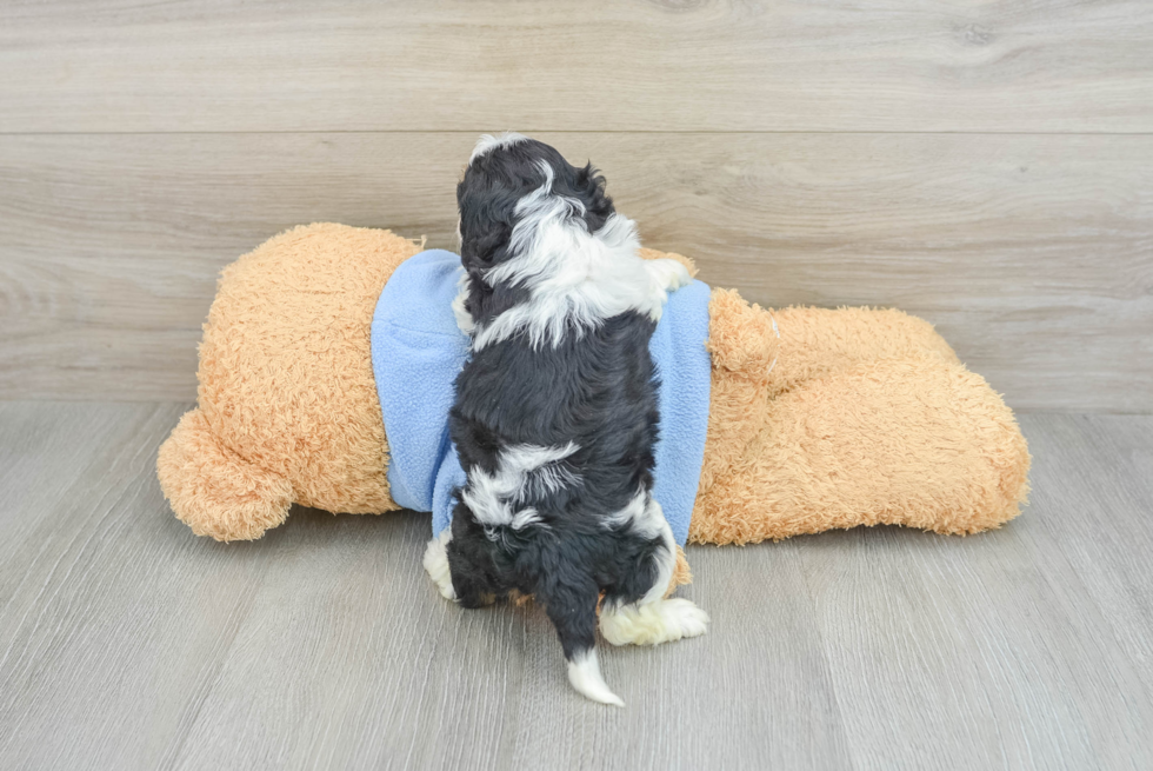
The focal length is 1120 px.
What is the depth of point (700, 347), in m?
0.634
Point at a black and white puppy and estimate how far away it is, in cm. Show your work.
Location: (557, 407)
Edge pixels: (528, 139), (585, 695)
Size in pixels = √((585 - 528)² + (695 - 139)²) = 559 px
Physical size ≈ 28.8 cm
Distance from the camera = focal length × physical size / size in pixels = 1120 × 28.8 / 559 = 57.7 cm
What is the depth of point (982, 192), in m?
0.729
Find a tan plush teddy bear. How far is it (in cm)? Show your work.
Location: (762, 412)
Edge pixels: (204, 383), (1021, 442)
Size in pixels = √((1021 - 204)² + (442 - 383)²) = 819 px
Physical size ≈ 48.8 cm
Distance from the camera = focal length × physical size / size in pixels = 1120 × 48.8 / 819 = 66.7 cm
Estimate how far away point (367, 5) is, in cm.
69.2
